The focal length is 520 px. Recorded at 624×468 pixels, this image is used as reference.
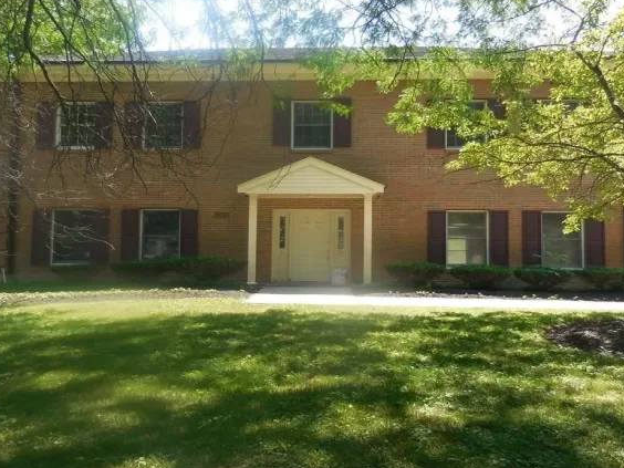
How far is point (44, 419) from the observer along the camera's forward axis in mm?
3762

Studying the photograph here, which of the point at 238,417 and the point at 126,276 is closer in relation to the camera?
the point at 238,417

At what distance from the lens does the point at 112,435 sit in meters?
3.49

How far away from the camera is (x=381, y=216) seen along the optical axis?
1498 cm

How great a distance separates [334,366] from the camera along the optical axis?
17.0 feet

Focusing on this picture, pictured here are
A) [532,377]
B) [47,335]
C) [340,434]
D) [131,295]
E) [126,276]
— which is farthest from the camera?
[126,276]

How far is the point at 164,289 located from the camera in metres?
12.5

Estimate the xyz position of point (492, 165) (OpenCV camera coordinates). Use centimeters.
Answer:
(282, -107, 826)

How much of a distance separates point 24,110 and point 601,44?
831 centimetres

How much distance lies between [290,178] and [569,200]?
680 cm

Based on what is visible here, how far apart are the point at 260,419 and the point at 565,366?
10.7ft

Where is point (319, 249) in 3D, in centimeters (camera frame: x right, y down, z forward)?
(20, 45, 1533)

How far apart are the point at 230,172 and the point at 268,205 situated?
1454 millimetres

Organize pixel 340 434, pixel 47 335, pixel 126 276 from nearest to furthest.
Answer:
pixel 340 434
pixel 47 335
pixel 126 276

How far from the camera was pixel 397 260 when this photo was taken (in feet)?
48.9

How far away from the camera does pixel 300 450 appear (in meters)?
3.26

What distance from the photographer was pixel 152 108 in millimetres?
6624

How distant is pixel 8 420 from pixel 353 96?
1291 cm

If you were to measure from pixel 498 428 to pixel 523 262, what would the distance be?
39.6ft

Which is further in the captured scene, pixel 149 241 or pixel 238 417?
pixel 149 241

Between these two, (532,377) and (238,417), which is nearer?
(238,417)

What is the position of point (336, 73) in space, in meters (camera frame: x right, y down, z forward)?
(0.32, -2.08, 6.82)

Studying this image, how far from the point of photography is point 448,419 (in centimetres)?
378
